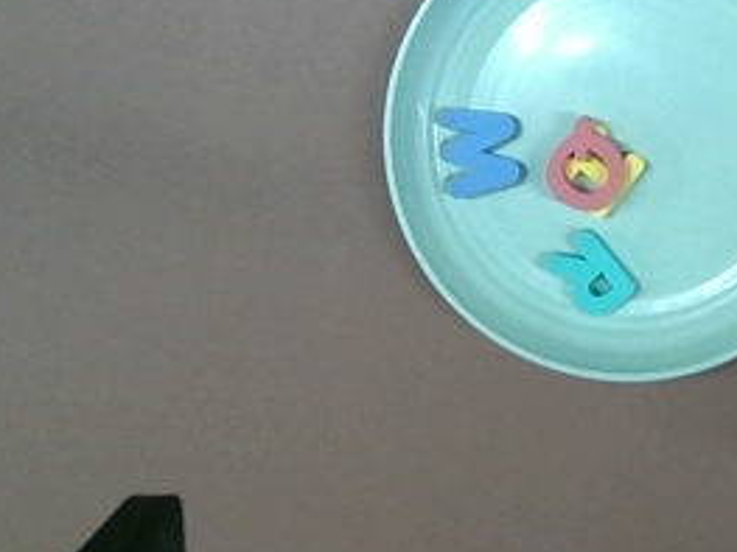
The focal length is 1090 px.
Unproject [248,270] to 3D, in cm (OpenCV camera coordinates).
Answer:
(-5.3, -0.4, 51.6)

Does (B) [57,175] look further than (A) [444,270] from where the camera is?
Yes

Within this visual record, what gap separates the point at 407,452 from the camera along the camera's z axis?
20.03 inches

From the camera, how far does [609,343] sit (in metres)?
0.455

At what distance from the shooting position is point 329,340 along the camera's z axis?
1.673 ft

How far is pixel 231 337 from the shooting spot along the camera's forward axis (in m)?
0.524

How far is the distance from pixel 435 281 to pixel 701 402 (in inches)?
5.01

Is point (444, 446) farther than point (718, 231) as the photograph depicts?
Yes

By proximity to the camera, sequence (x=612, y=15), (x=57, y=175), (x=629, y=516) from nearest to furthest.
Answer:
1. (x=612, y=15)
2. (x=629, y=516)
3. (x=57, y=175)

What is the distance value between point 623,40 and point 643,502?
0.203 meters

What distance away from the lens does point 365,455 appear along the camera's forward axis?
51.5 cm

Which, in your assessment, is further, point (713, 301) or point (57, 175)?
point (57, 175)

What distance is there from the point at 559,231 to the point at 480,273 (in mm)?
38

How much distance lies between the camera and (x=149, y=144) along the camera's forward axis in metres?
0.519

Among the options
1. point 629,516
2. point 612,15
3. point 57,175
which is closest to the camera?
point 612,15

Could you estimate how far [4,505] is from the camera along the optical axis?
57.5 centimetres

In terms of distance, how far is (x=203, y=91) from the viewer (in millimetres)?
506

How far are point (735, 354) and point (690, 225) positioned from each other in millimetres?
57

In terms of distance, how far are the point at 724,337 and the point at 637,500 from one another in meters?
0.089

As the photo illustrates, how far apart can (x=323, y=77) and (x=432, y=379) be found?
14.4 centimetres

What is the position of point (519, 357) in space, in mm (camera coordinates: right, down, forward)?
(67, 36, 484)

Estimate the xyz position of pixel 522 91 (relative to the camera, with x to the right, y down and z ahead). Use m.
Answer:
(0.065, -0.079, 0.457)

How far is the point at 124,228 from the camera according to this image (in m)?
0.530
